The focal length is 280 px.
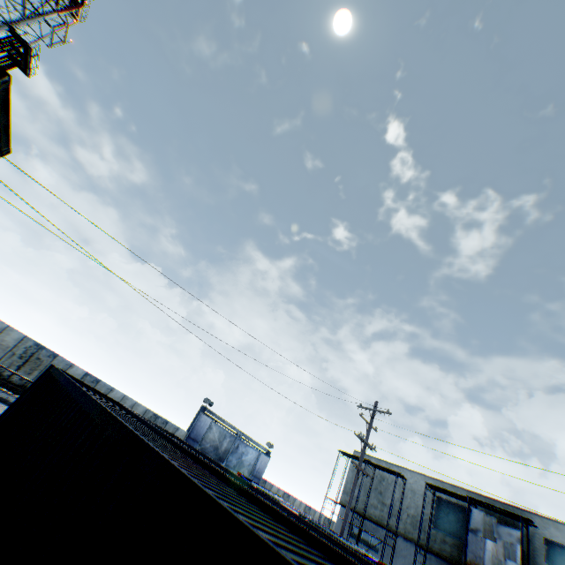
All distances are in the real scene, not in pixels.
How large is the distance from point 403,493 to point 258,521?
30.0m

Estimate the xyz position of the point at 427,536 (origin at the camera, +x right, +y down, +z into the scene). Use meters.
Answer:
(11.84, 20.69, 23.03)

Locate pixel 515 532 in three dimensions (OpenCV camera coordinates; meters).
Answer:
(15.39, 16.56, 18.69)

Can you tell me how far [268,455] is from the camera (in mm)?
33656

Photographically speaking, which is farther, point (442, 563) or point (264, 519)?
point (442, 563)

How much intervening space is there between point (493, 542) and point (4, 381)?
3489 centimetres

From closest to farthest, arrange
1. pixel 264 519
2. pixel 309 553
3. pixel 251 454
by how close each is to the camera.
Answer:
pixel 309 553
pixel 264 519
pixel 251 454

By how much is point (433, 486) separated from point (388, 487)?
4895 mm

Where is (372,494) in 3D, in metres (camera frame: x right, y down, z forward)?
(8.68, 20.57, 27.38)

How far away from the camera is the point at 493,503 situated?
870 inches

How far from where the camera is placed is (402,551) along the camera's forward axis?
23453 mm

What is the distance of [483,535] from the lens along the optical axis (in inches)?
766

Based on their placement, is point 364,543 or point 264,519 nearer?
point 264,519

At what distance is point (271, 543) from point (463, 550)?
2772cm

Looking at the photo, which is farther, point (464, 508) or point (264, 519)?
point (464, 508)

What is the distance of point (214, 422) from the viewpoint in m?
29.6

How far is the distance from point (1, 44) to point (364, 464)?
185ft

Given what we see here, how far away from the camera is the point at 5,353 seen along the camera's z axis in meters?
19.7

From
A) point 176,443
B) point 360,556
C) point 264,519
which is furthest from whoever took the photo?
point 176,443

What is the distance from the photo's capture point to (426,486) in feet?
76.4

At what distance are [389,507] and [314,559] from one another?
27.9 meters

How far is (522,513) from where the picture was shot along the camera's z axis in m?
20.9

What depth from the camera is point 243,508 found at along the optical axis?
3.22 meters
